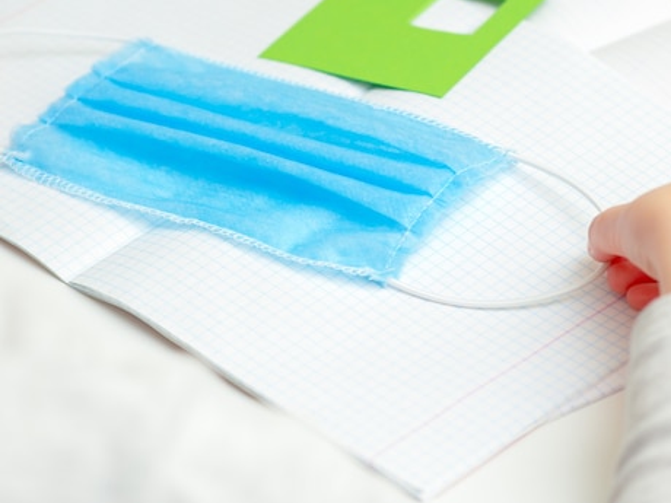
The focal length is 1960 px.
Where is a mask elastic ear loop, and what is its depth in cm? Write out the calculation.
Location: (518, 299)
Opposite edges: (422, 299), (600, 209)
Span in pixels = √((600 - 422)² + (299 - 209)²) = 199 px
True span ≈ 6.6 cm
Depth = focal length × true span / span in pixels = 1960 × 6.6 / 199 = 65.0 cm
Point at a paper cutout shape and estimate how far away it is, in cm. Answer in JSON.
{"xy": [393, 9], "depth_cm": 77.8}
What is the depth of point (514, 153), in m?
0.697
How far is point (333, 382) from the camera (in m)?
0.624
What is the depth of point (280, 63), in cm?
75.6
